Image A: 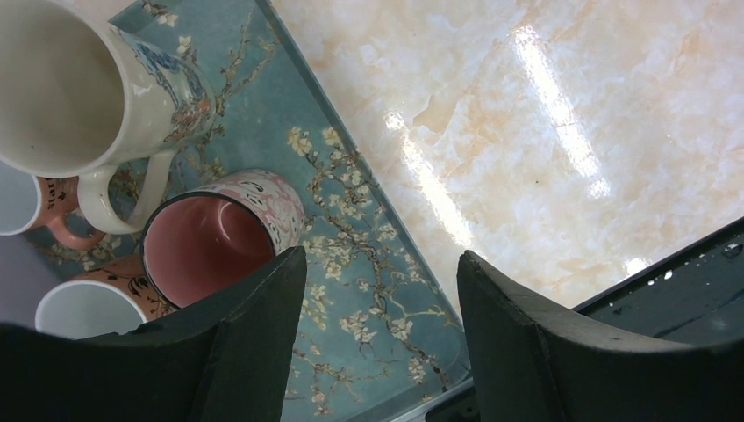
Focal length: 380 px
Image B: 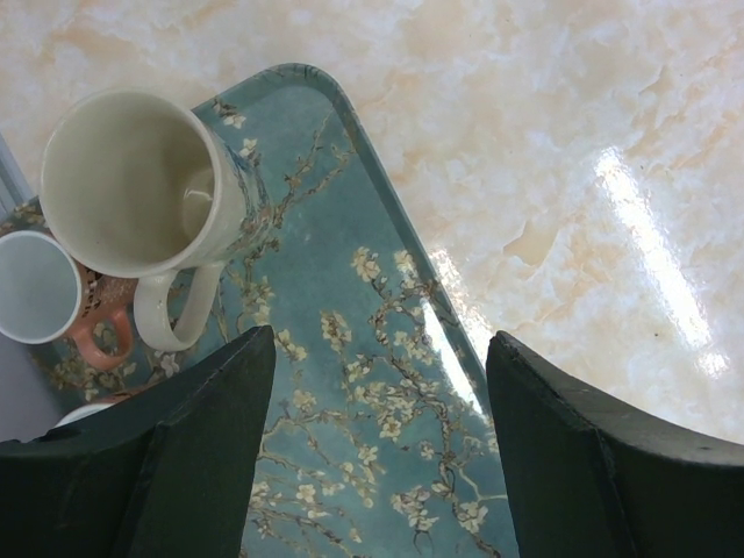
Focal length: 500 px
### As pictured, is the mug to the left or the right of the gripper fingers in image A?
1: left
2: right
1

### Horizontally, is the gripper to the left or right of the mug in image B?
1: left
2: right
2

